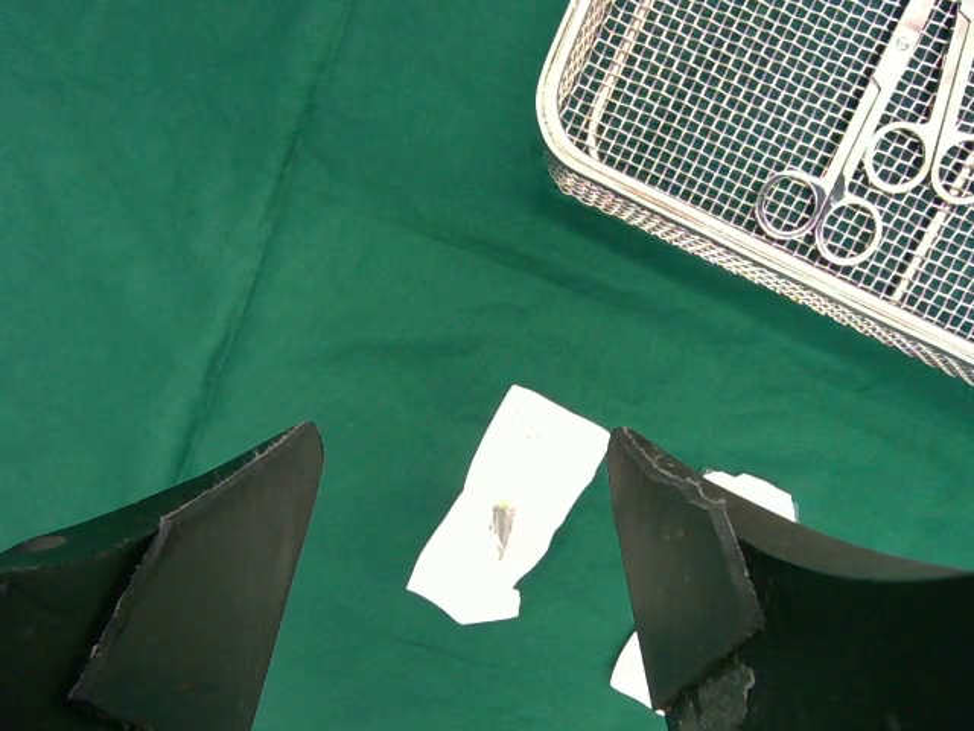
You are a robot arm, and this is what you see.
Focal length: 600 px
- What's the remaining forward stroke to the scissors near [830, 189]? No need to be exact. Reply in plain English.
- 13 cm ahead.
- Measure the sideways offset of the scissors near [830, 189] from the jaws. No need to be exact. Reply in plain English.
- 15 cm right, roughly.
